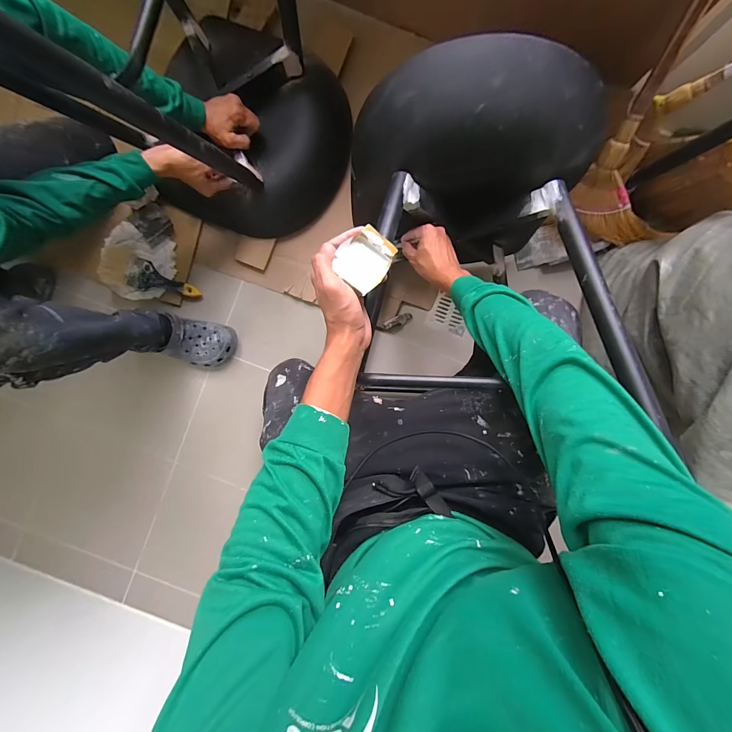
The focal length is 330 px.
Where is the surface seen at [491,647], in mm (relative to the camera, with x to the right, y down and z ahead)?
(89, 201, 237)

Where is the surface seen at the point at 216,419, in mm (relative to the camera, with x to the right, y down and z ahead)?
(-382, 135, 859)

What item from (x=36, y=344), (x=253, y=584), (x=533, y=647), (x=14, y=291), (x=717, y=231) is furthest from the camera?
(x=14, y=291)

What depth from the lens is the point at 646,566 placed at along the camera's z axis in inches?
7.73

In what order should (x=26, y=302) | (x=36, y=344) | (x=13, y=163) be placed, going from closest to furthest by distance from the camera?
(x=36, y=344), (x=26, y=302), (x=13, y=163)

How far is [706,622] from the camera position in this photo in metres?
0.165

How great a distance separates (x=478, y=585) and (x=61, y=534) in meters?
1.073

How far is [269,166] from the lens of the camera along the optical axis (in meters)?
0.719

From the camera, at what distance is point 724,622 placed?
0.163 meters

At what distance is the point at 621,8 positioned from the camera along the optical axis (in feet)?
1.881

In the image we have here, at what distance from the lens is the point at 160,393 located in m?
0.862

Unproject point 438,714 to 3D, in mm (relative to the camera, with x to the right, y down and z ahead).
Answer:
(46, 220, 210)

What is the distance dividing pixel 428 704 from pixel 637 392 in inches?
16.37

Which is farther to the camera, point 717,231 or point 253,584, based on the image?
point 717,231

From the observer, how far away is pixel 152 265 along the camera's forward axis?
798mm

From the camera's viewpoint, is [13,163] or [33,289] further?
[33,289]

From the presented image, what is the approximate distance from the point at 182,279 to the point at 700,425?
1.031 meters

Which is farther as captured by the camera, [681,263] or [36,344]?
[681,263]

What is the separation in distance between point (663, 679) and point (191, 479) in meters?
0.926

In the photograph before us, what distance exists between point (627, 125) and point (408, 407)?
0.650 meters

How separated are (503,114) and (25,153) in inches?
34.63

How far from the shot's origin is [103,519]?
2.948 ft

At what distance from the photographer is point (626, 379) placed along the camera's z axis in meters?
0.433
